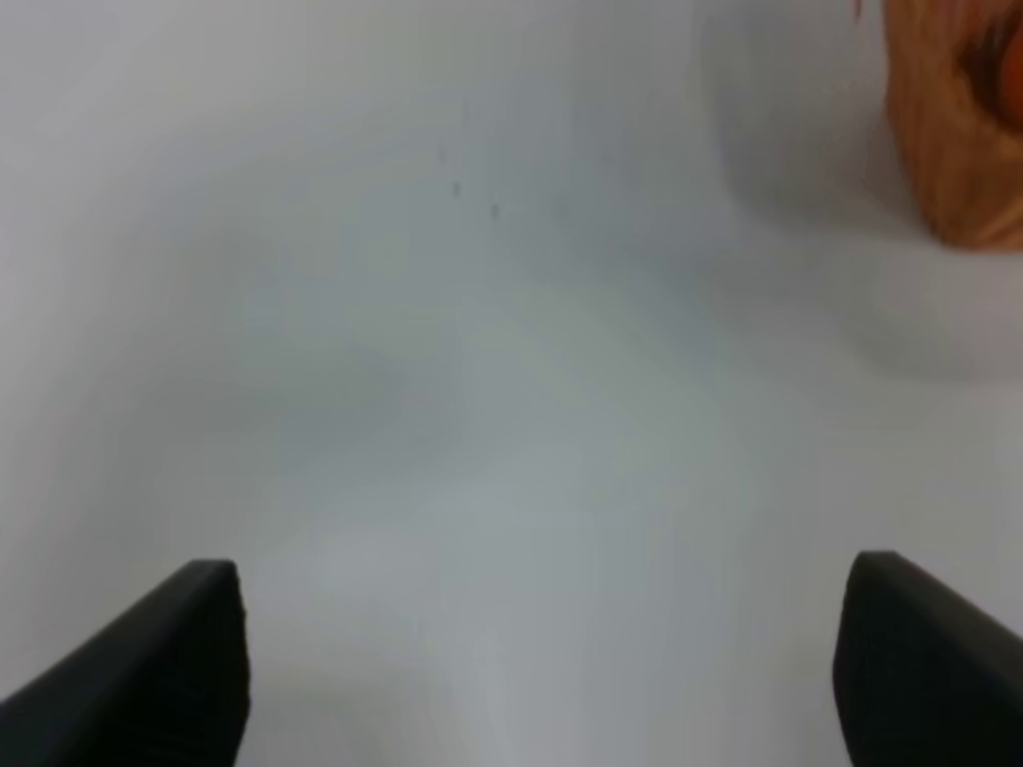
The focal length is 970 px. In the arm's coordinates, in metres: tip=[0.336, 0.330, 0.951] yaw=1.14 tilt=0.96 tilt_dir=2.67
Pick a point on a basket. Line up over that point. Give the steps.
Basket: at (958, 144)
Spot straight below the gripper: below the image
Offset right in the image: about 0.195 m
Offset up in the image: about 0.269 m
Image right, in the arm's axes = (cos(yaw), sin(yaw)) = (cos(1.14), sin(1.14)) = (0.418, 0.909)
Image up, in the arm's axes = (-sin(yaw), cos(yaw)) = (-0.909, 0.418)
Move = offset right * image right + offset up * image up = 0.195 * (0.418, 0.909) + 0.269 * (-0.909, 0.418) = (-0.163, 0.290) m
Target = tip + move = (0.336, 0.330) + (-0.163, 0.290) = (0.173, 0.620) m
Length of the move = sqrt((-0.163)^2 + 0.290^2) = 0.333 m
Lined up before moving (within 0.02 m)? 0.333 >= 0.02, so no
